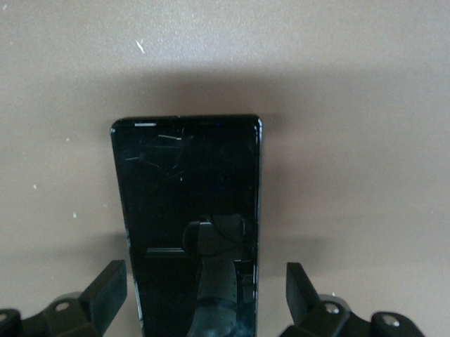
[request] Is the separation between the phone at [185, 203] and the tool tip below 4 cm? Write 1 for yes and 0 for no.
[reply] 0
